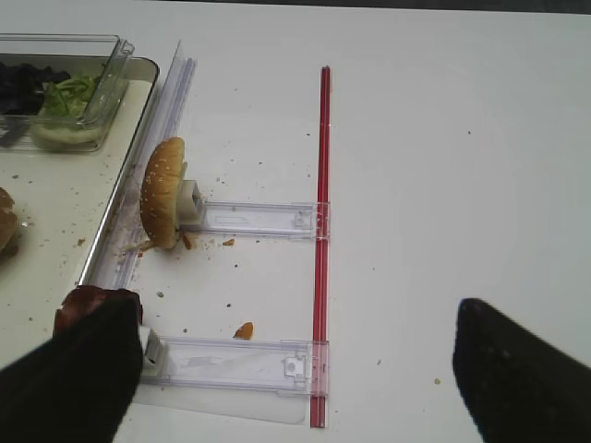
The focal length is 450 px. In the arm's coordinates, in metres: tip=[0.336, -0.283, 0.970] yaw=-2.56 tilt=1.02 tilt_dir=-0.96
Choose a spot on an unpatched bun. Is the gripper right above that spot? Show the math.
Unpatched bun: at (164, 170)
Going straight down, the gripper lands: below the image
Error right in the image ≈ -0.106 m
Error up in the image ≈ 0.183 m
Image right, in the arm's axes = (cos(yaw), sin(yaw)) = (cos(-2.56), sin(-2.56)) = (-0.836, -0.549)
Image up, in the arm's axes = (-sin(yaw), cos(yaw)) = (0.549, -0.836)
Move = error right × image right + error up × image up = -0.106 × (-0.836, -0.549) + 0.183 × (0.549, -0.836) = (0.189, -0.095) m
Goal = tip + move = (0.336, -0.283) + (0.189, -0.095) = (0.525, -0.378) m
Length of the move = √(0.189² + (-0.095)²) = 0.212 m
Lined up (within 0.02 m)? 0.212 ≥ 0.02, so no
